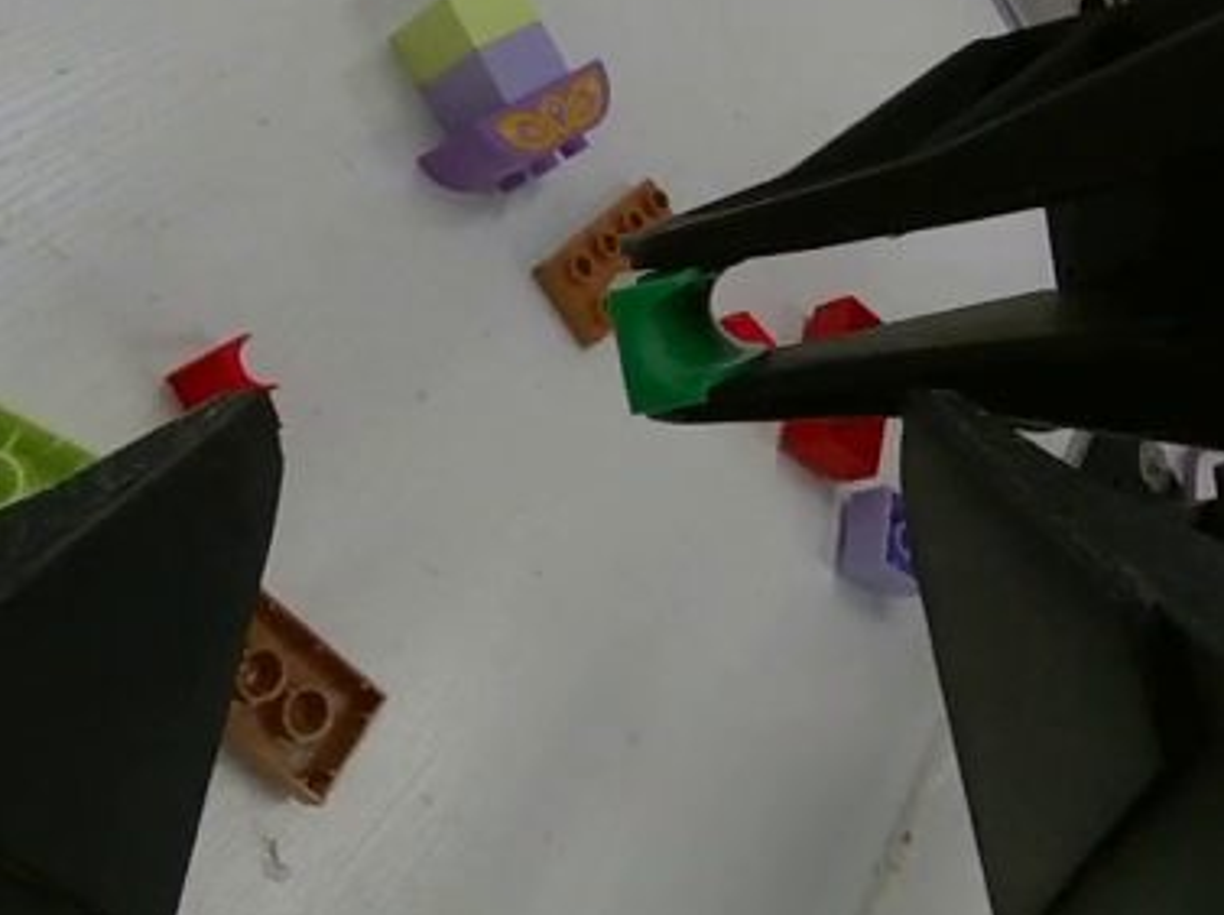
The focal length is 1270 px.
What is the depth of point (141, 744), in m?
0.11
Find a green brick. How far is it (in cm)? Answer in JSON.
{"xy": [485, 8], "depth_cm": 39.0}
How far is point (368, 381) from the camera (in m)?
0.36
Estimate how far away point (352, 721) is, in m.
0.32
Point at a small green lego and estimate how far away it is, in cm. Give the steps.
Location: (673, 348)
Edge pixels: (669, 273), (701, 399)
Span in the image = √((701 − 669)² + (399 − 273)²) = 130 px
Physical span ≈ 1.7 cm
Depth = focal length × physical span / span in the image = 1270 × 1.7 / 130 = 16.6 cm
